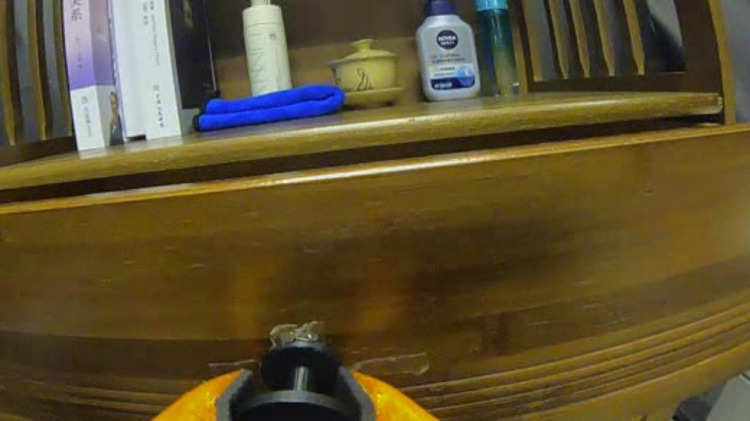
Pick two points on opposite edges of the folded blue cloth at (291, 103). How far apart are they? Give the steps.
Physical span ≈ 13.7 cm
Opposite edges: (198, 117), (345, 96)
Span in the image = sqrt((345 - 198)^2 + (117 - 96)^2) = 148 px
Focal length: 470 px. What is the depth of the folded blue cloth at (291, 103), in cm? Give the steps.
Depth = focal length * physical span / span in the image = 470 * 13.7 / 148 = 43.5 cm
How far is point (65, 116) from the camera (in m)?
0.440
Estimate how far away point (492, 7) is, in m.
0.445
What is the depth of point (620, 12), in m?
0.300
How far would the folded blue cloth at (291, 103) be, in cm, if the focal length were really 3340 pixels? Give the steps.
Depth = focal length * physical span / span in the image = 3340 * 13.7 / 148 = 309.2 cm
